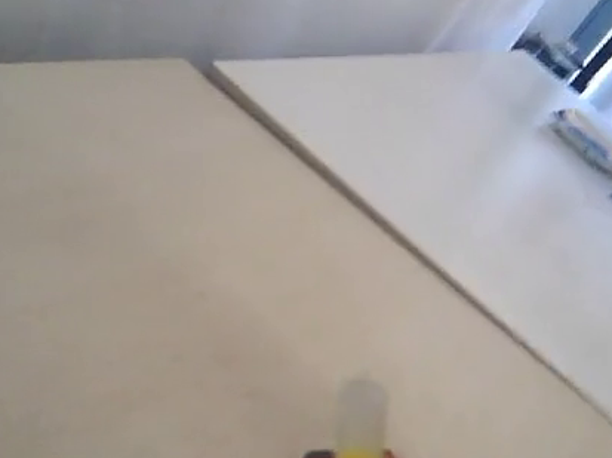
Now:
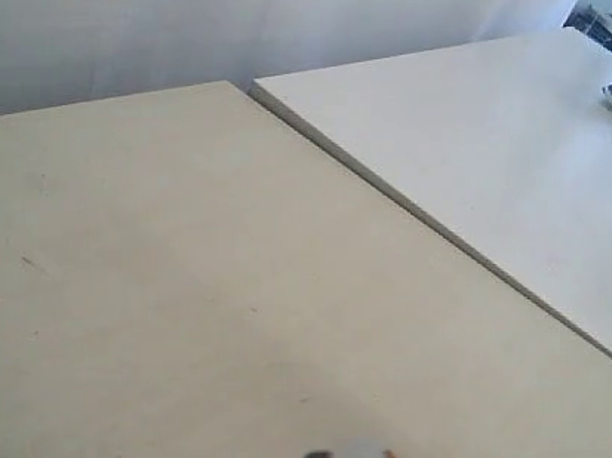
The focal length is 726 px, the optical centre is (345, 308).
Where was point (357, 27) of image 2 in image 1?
[320, 23]
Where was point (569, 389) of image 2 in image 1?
[514, 401]
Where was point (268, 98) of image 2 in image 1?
[226, 82]
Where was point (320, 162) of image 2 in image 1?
[278, 152]
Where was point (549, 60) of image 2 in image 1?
[501, 79]
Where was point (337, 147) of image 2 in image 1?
[295, 139]
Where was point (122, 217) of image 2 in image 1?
[67, 186]
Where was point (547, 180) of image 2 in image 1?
[498, 194]
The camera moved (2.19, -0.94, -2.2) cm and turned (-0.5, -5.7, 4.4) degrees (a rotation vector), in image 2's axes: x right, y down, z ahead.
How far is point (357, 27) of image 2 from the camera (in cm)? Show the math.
Match in image 1: (320, 23)
Lens distortion: small
With the camera's turn undone = (320, 23) rotated by (0.5, 5.7, -4.4) degrees = (370, 16)
Disparity in x = 370 - 357 = 13 px
Pixels from centre = 370 - 345 = 25 px
Depth = (focal length * move right - pixels from centre * move ahead) / disparity = (726 * 2.19 - 25 * (-2.2)) / 13 = (1589.94 - (-55)) / 13 = 1644.94 / 13 = 126.5 cm
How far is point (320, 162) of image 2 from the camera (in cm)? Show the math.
Match in image 1: (278, 152)
Lens distortion: small
With the camera's turn undone = (278, 152) rotated by (0.5, 5.7, -4.4) degrees = (338, 149)
Disparity in x = 338 - 320 = 18 px
Pixels from centre = 338 - 345 = -7 px
Depth = (focal length * move right - pixels from centre * move ahead) / disparity = (726 * 2.19 - (-7) * (-2.2)) / 18 = (1589.94 - 15.4) / 18 = 1574.54 / 18 = 87.5 cm
